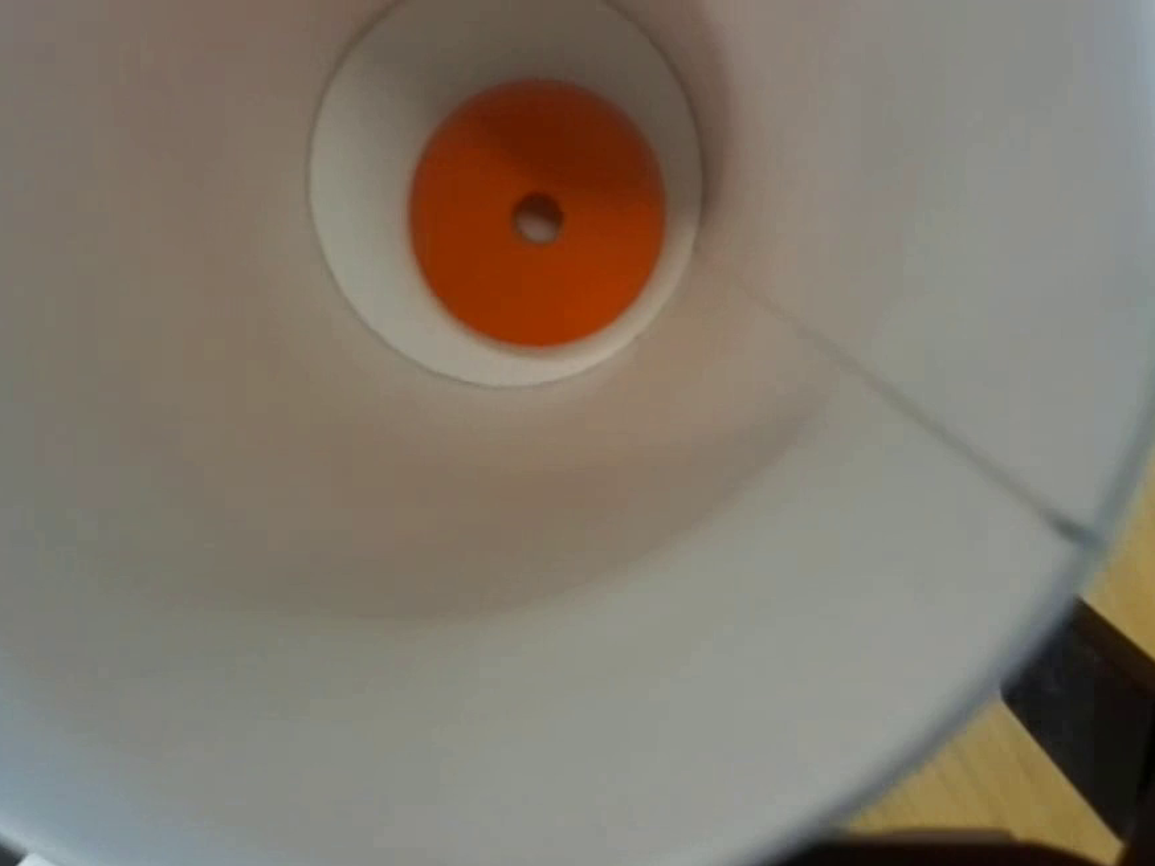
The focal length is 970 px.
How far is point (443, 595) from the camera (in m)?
0.097
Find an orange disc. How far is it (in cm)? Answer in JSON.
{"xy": [538, 284], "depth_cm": 14.7}
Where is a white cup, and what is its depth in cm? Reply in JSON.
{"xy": [379, 690], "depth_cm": 8.3}
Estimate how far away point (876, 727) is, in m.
0.060
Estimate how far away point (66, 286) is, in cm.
9.2
